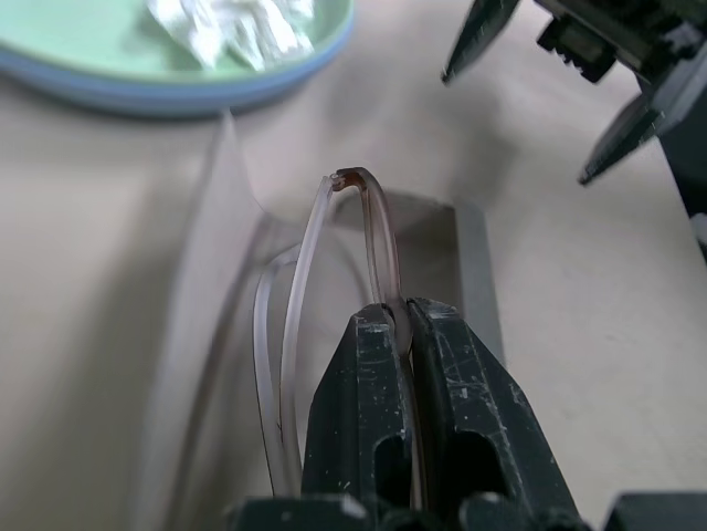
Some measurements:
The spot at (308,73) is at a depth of 19 centimeters.
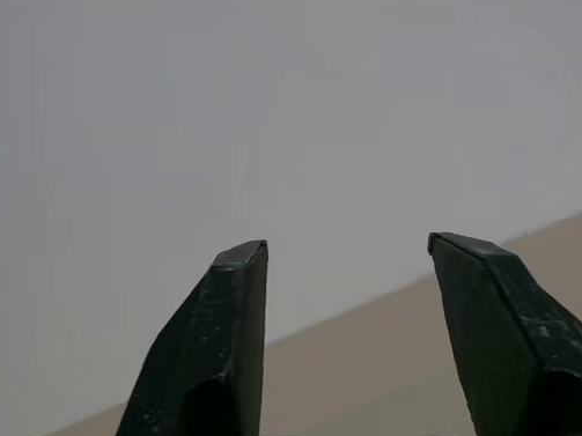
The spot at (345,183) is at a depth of 52 centimeters.
